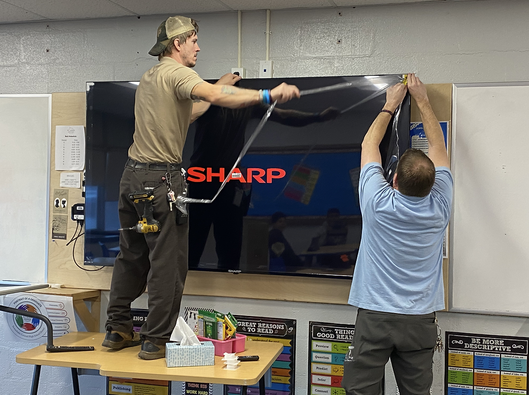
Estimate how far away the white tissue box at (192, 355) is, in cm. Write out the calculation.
Endpoints: (165, 355), (214, 354)
Physical size: about 21.0 cm
Size in pixels = sqrt((214 - 165)^2 + (355 - 354)^2) = 49 px
Focal length: about 550 px
Depth = focal length * physical size / size in pixels = 550 * 21.0 / 49 = 235.7 cm
